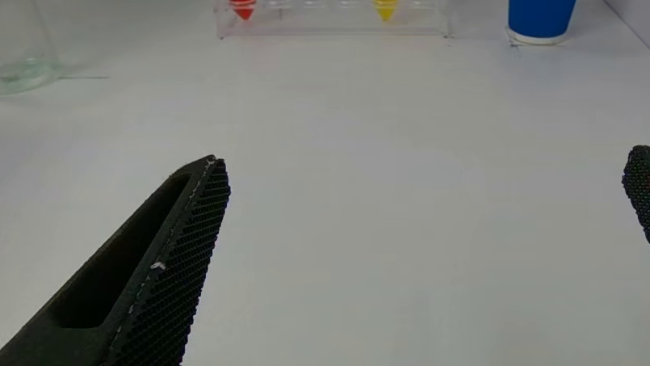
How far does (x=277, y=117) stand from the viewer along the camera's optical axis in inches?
16.55

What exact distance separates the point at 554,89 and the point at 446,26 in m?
0.148

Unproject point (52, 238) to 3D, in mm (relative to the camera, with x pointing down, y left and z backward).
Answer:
(33, 157, -326)

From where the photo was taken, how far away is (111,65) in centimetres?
51.5

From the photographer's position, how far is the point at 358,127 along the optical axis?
15.80 inches

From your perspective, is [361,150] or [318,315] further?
[361,150]

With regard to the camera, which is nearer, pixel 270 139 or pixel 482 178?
pixel 482 178

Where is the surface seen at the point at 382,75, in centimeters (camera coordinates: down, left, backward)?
(-9.5, -5.2, -46.5)

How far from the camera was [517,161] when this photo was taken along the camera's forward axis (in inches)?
13.88

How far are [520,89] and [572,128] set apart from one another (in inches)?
2.69

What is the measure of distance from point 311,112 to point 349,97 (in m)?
0.039

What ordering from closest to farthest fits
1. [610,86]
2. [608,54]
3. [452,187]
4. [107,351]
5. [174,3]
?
[107,351]
[452,187]
[610,86]
[608,54]
[174,3]

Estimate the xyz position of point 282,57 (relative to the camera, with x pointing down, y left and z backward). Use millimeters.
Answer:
(-118, 39, -508)

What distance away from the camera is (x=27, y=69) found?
0.481 meters

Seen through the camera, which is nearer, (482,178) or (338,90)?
(482,178)

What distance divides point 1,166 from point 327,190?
9.12 inches

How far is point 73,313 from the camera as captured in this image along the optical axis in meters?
0.084

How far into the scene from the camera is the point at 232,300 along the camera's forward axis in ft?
0.904

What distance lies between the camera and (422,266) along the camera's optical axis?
0.928 feet

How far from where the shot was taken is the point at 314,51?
514mm

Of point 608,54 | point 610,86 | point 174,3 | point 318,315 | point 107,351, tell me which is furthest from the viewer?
point 174,3

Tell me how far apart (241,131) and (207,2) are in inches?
11.92

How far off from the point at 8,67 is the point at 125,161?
17.2 centimetres
